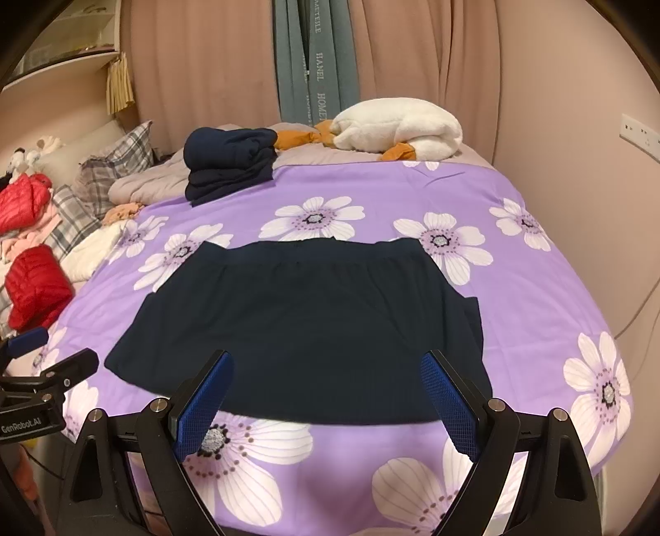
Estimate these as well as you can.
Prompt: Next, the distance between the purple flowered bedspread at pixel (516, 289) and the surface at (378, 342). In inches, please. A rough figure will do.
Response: 12

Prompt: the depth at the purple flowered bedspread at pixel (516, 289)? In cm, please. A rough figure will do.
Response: 38

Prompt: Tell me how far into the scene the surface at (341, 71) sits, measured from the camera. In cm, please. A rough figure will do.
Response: 102

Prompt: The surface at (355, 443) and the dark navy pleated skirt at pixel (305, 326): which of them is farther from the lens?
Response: dark navy pleated skirt at pixel (305, 326)

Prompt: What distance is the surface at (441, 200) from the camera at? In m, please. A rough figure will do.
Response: 0.64

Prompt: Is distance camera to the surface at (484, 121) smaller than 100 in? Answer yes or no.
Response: yes

